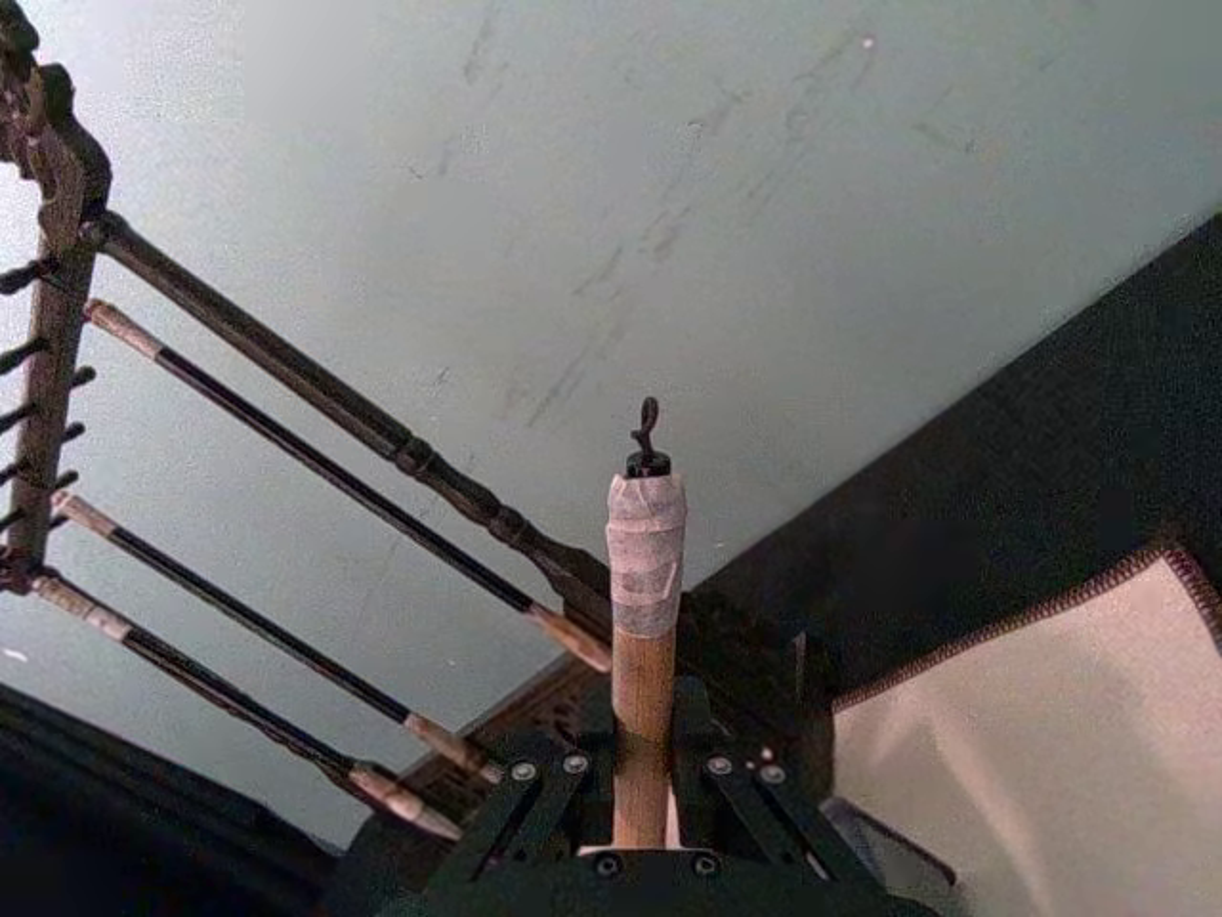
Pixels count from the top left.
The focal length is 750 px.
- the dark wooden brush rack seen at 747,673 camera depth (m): 0.297
